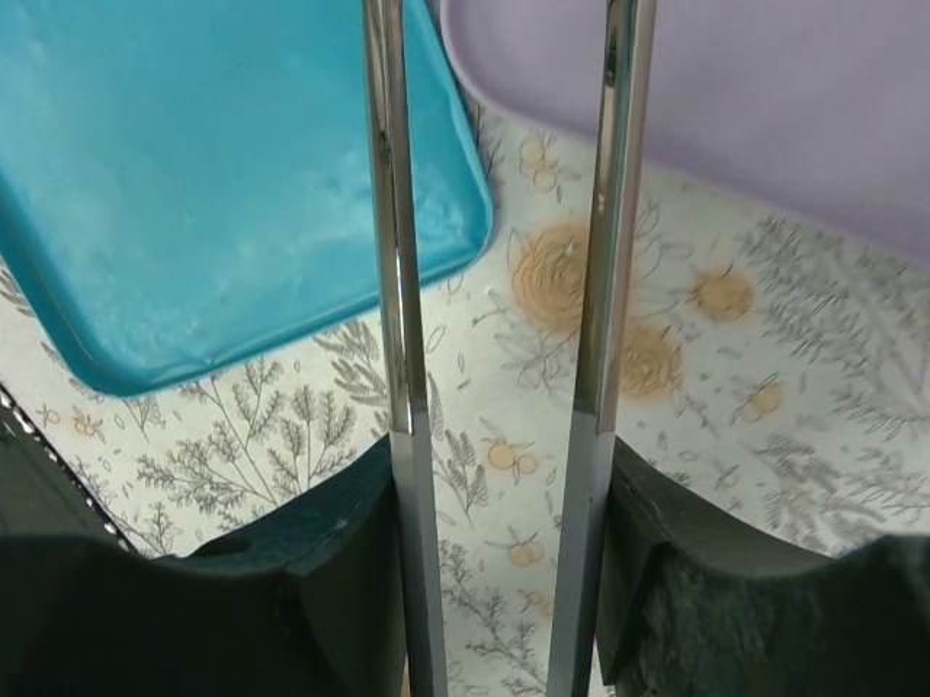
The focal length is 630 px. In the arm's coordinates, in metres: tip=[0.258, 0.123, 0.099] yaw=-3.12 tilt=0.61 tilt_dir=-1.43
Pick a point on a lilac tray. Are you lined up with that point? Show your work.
Lilac tray: at (900, 116)
Going straight down, the gripper lands at: (526, 335)
Gap right in the picture ≈ 0.125 m
Gap up in the picture ≈ 0.077 m
Picture right, in the arm's axes = (cos(yaw), sin(yaw)) = (cos(-3.12), sin(-3.12)) = (-1.000, -0.022)
Picture up, in the arm's axes = (-sin(yaw), cos(yaw)) = (0.022, -1.000)
Move = gap right × picture right + gap up × picture up = 0.125 × (-1.000, -0.022) + 0.077 × (0.022, -1.000) = (-0.123, -0.080) m
Target = tip + move = (0.258, 0.123) + (-0.123, -0.080) = (0.135, 0.043) m
Distance to move = √((-0.123)² + (-0.080)²) = 0.147 m
Lined up (within 0.02 m)? 0.147 ≥ 0.02, so no
